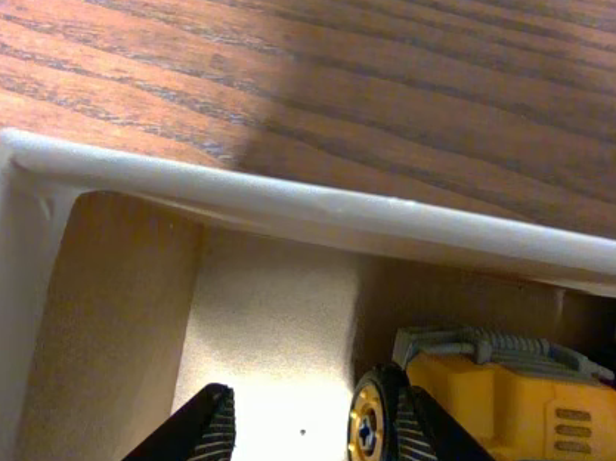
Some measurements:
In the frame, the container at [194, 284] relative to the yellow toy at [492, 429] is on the left.
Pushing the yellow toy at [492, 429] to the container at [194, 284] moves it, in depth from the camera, farther
